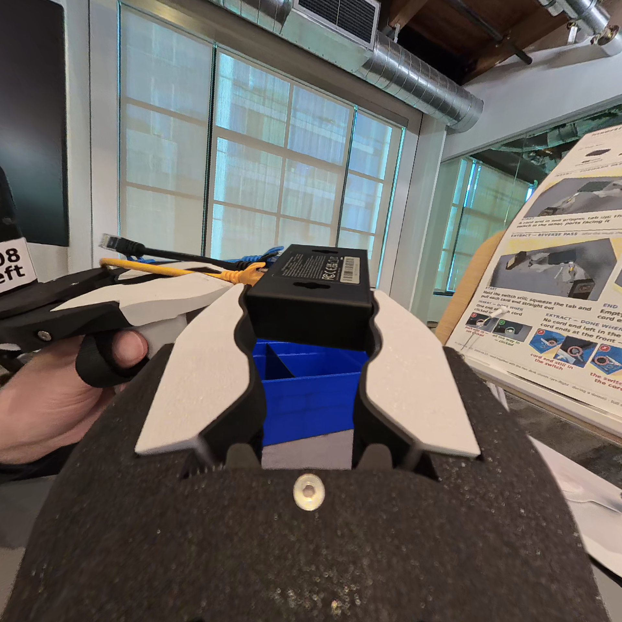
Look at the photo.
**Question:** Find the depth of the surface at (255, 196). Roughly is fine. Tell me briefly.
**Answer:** Around 2.8 m.

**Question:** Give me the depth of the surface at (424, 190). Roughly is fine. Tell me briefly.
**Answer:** About 3.2 m from the camera.

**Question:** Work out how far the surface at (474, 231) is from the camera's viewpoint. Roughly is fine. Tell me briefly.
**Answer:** Somewhere near 4.3 m.

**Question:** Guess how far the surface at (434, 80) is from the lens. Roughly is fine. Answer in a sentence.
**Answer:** I'd estimate 2.4 m.

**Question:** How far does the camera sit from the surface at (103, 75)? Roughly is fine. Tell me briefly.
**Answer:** Roughly 2.1 m from the viewpoint.

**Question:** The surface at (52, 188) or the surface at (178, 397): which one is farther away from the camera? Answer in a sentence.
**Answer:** The more distant is the surface at (52, 188).

